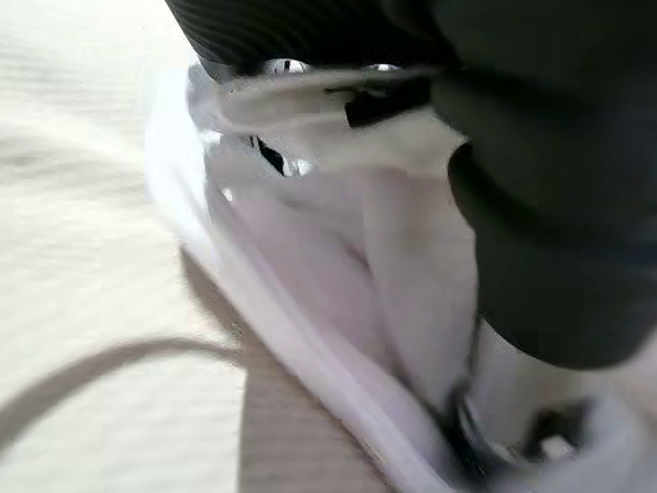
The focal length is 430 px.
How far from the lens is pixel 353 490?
8.1 centimetres

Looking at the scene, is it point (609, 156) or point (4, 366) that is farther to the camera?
point (4, 366)

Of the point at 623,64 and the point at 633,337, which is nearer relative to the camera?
the point at 623,64

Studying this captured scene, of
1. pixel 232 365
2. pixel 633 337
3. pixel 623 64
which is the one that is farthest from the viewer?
pixel 232 365

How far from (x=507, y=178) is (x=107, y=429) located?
0.231ft

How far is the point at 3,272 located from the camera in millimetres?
96

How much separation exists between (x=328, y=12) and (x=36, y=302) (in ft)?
0.243

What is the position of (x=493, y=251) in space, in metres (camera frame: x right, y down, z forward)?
(0.024, 0.001, 0.060)

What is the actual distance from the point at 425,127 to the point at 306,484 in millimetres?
69

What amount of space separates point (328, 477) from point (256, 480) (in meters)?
0.019

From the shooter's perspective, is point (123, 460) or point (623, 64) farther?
point (123, 460)

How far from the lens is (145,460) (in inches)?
2.57

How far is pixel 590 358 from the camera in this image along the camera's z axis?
0.066m

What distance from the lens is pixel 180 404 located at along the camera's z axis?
0.078 m

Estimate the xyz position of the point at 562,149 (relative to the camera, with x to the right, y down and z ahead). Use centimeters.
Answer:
(2.4, -1.0, 4.3)

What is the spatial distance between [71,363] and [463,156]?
0.074 metres

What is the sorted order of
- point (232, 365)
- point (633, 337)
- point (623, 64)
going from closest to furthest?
point (623, 64)
point (633, 337)
point (232, 365)

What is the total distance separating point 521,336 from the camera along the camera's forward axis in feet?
0.226

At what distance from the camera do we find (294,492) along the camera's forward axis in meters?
0.073

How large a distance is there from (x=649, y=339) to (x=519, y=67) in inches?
1.89

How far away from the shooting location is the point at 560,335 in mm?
64

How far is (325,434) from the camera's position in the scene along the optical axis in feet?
0.284

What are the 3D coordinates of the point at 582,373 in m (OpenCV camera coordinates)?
(0.046, 0.023, 0.072)
